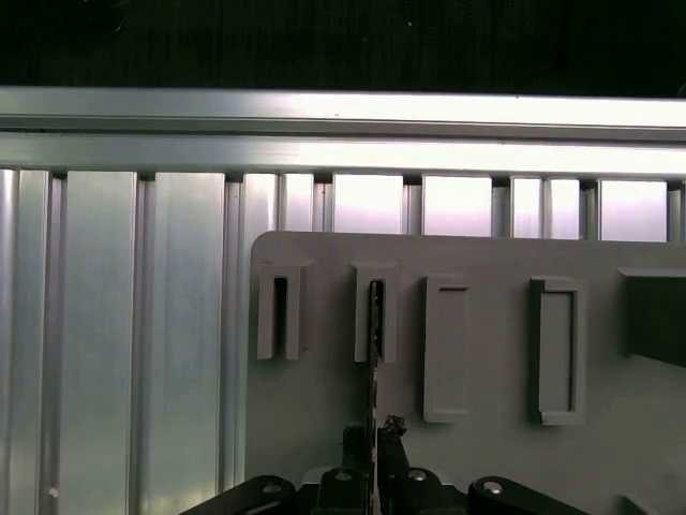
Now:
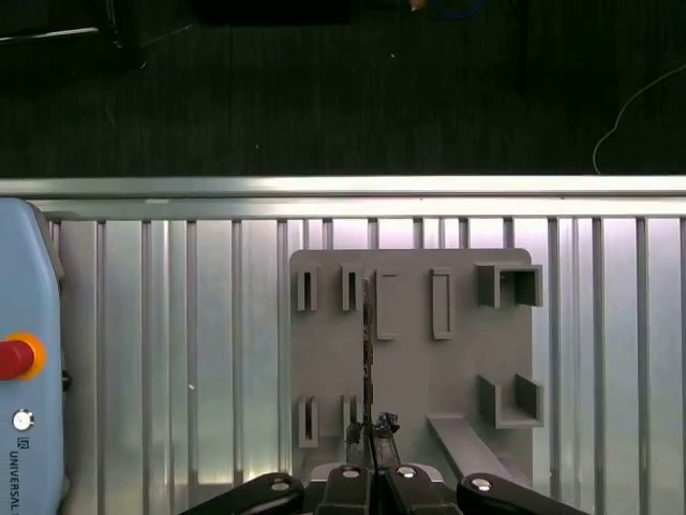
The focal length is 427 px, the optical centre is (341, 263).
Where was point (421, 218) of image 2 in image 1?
[508, 177]
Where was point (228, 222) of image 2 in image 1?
[131, 176]
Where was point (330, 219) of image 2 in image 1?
[329, 175]
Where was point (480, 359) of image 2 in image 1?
[627, 464]
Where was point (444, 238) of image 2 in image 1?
[550, 219]
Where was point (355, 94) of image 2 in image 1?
[365, 69]
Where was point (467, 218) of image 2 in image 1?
[597, 179]
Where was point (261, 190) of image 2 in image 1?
[196, 115]
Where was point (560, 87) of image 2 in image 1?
[606, 66]
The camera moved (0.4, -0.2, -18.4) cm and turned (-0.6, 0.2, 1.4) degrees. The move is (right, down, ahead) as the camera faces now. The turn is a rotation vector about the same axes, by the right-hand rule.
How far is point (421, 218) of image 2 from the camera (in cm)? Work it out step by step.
Same point in image 1: (508, 177)
Lens distortion: small
With the camera's turn undone = (508, 177) rotated by (0.6, -0.2, -1.4) degrees = (504, 168)
Disparity in x = 504 - 421 = 83 px
Pixels from centre = 504 - 341 = 163 px
Depth = (focal length · move right - pixels from centre · move ahead) / disparity = (427 · 0.4 - 163 · (-18.4)) / 83 = (170.8 - (-2999.2)) / 83 = 3170 / 83 = 38.2 cm
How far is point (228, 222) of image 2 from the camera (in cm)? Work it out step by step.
Same point in image 1: (131, 176)
Lens distortion: small
With the camera's turn undone = (131, 176) rotated by (0.6, -0.2, -1.4) degrees = (127, 176)
Disparity in x = 127 - 228 = -101 px
Pixels from centre = 127 - 341 = -214 px
Depth = (focal length · move right - pixels from centre · move ahead) / disparity = (427 · 0.4 - (-214) · (-18.4)) / (-101) = (170.8 - 3937.6) / (-101) = -3766.8 / (-101) = 37.3 cm
